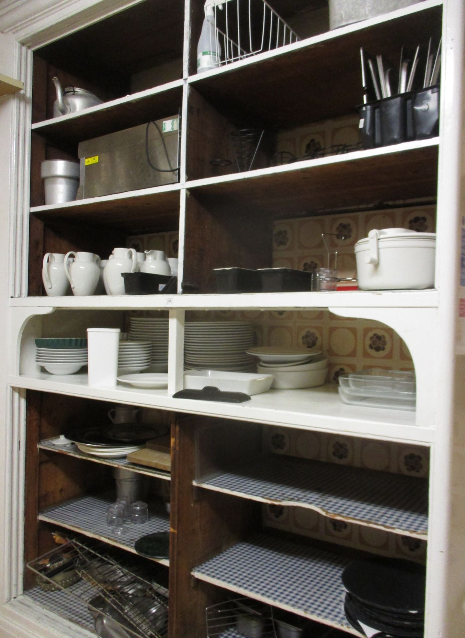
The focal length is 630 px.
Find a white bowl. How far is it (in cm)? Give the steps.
Pixel: (298, 379)
Endpoints: (259, 371), (325, 376)
Size in the image = √((325 − 259)² + (376 − 371)²) = 66 px
Physical size ≈ 25.0 cm
Distance from the camera = focal length × physical size ÷ size in the image = 630 × 25.0 ÷ 66 = 238.6 cm
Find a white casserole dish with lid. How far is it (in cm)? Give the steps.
Pixel: (395, 260)
Endpoints: (356, 263), (434, 257)
Size in the image = √((434 − 356)² + (263 − 257)²) = 78 px
Physical size ≈ 22.7 cm
Distance from the camera = focal length × physical size ÷ size in the image = 630 × 22.7 ÷ 78 = 183.3 cm
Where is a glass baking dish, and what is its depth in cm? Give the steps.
Pixel: (379, 388)
Endpoints: (338, 386), (416, 391)
Size in the image = √((416 − 338)² + (391 − 386)²) = 78 px
Physical size ≈ 24.9 cm
Distance from the camera = focal length × physical size ÷ size in the image = 630 × 24.9 ÷ 78 = 201.1 cm
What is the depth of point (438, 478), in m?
1.720
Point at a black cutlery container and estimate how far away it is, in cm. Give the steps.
Pixel: (400, 118)
Endpoints: (360, 131), (438, 106)
Size in the image = √((438 − 360)² + (131 − 106)²) = 82 px
Physical size ≈ 24.2 cm
Distance from the camera = focal length × physical size ÷ size in the image = 630 × 24.2 ÷ 82 = 185.9 cm
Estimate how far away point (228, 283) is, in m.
2.121
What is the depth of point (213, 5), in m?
2.260
